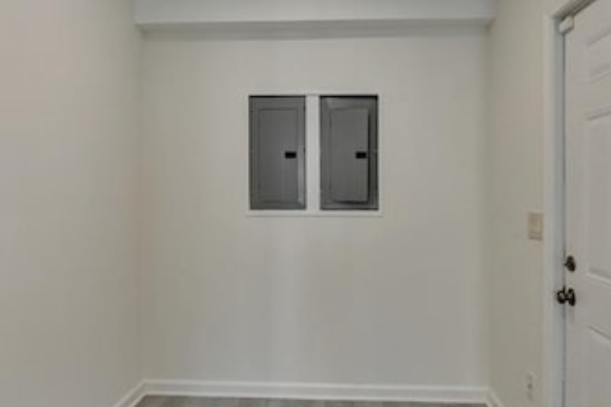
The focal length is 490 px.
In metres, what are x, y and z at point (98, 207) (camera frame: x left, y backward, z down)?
(1.10, -2.76, 0.02)

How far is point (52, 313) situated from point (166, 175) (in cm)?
122

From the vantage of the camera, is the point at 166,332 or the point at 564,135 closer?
the point at 564,135

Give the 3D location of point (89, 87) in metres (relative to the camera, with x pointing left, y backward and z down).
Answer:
(1.11, -2.66, -0.61)

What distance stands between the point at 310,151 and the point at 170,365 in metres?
1.68

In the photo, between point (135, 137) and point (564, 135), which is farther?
point (135, 137)

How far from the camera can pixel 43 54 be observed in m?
2.26

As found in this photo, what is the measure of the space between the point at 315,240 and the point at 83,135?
1.46 metres

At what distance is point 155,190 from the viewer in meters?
3.33

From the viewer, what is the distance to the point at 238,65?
10.7 ft

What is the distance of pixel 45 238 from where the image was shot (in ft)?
7.49

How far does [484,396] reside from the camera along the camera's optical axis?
3.02m

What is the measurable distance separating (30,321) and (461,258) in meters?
2.33

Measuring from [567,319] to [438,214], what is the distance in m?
1.21

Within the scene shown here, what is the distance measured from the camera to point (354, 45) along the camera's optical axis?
3143 mm

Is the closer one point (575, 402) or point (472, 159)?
point (575, 402)

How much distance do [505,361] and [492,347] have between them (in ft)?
0.88

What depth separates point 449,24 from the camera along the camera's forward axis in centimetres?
300

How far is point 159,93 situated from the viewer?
3.32m

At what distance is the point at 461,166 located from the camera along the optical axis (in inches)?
121

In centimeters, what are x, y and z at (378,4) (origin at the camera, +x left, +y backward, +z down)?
(-45, -293, -121)
